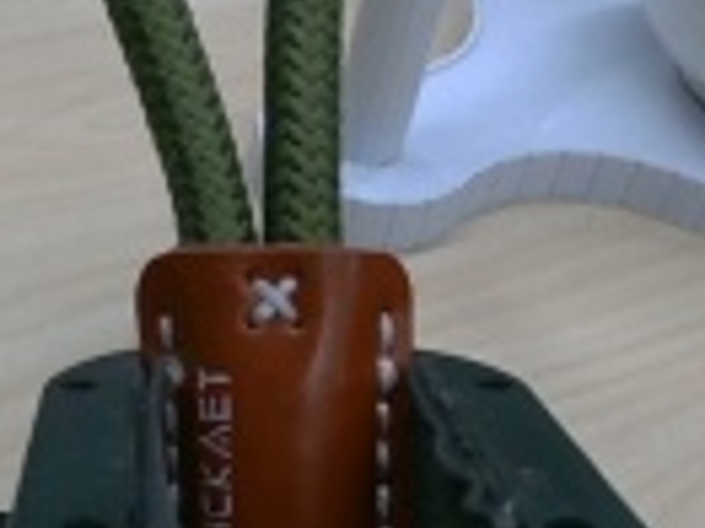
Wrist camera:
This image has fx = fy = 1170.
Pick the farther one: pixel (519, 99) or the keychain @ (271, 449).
pixel (519, 99)
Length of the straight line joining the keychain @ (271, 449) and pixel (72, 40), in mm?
276
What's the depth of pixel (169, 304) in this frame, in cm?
9.6
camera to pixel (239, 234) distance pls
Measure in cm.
10.2
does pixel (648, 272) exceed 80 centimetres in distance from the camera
no
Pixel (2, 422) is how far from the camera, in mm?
232
